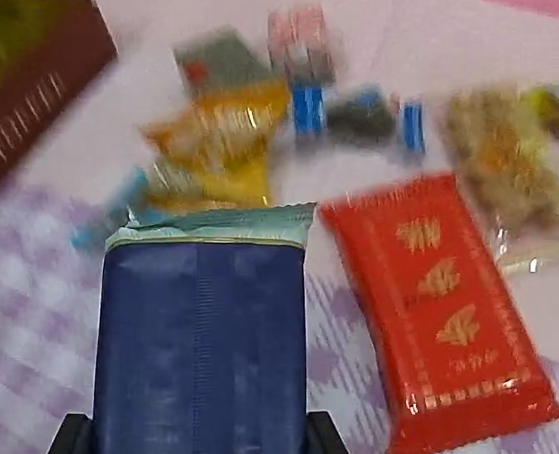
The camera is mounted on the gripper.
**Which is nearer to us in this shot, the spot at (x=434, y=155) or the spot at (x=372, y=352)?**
The spot at (x=372, y=352), by the look of it.

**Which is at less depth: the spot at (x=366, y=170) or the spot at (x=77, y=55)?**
The spot at (x=366, y=170), I think.

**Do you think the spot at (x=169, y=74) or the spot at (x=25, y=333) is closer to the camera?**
the spot at (x=25, y=333)

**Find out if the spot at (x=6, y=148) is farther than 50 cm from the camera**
no

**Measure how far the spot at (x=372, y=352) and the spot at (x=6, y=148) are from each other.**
It comes to 20.4 cm.

